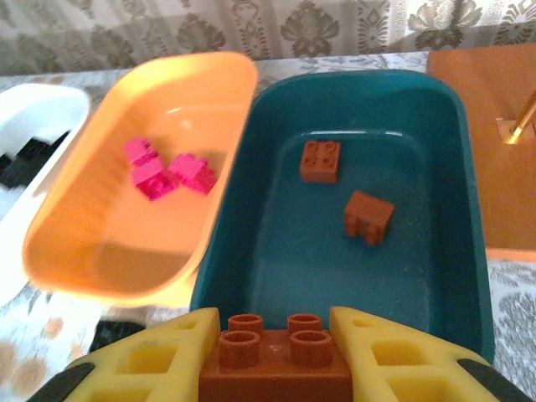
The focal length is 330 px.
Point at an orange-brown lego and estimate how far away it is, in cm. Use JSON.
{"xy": [276, 364], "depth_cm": 7.2}
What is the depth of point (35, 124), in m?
0.406
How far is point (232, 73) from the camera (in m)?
0.324
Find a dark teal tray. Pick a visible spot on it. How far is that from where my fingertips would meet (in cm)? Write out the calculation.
Where the fingertips would meet: at (274, 325), depth ~ 9.3 cm
Dark teal tray: at (469, 167), depth ~ 20.2 cm
Forward = object depth - fingertip depth = 20.2 - 9.3 = 10.9 cm
Right of the fingertips ~ 12.3 cm
Down from the fingertips ~ -5.6 cm
Distance = sqrt(forward**2 + right**2 + down**2) = sqrt(10.9**2 + 12.3**2 + (-5.6)**2) = 17.4 cm
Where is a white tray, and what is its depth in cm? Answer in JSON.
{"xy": [33, 110], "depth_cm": 40.1}
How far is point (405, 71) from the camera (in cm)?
25.6
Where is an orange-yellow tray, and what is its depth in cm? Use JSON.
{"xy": [85, 243], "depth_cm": 30.2}
